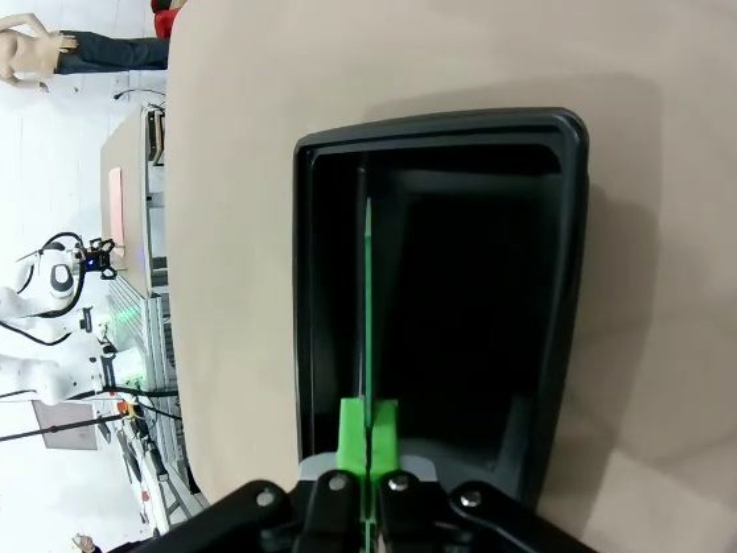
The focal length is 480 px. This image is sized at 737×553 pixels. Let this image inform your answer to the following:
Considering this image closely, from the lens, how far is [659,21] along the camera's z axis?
0.106 meters

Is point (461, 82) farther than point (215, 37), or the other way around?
point (215, 37)

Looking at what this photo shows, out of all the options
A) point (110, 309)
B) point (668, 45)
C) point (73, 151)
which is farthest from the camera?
point (73, 151)

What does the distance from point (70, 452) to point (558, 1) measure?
313.1 centimetres

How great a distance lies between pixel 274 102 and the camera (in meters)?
0.285

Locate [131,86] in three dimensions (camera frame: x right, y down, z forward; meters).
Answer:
(-1.517, -1.245, 2.614)

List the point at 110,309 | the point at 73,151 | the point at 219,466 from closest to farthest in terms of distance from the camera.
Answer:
the point at 219,466, the point at 110,309, the point at 73,151

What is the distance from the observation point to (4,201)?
7.260 ft

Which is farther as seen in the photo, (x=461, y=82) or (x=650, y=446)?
(x=461, y=82)

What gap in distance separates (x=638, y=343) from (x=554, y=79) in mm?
88

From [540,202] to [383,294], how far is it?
0.091 m

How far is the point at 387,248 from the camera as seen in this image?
0.210 meters

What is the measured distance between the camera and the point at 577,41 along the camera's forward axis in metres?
0.129

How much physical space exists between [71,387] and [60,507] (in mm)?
1861

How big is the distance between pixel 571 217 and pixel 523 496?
0.093 meters

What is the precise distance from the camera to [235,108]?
0.333 metres

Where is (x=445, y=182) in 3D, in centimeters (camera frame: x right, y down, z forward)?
(3.0, -3.7, 18.0)

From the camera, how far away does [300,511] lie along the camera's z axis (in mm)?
99

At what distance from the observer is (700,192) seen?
0.347ft

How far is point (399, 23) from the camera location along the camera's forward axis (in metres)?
0.191

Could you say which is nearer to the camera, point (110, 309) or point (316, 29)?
point (316, 29)

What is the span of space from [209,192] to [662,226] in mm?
356

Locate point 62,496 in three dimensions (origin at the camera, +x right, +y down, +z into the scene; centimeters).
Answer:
(-195.8, 138.7, 233.2)
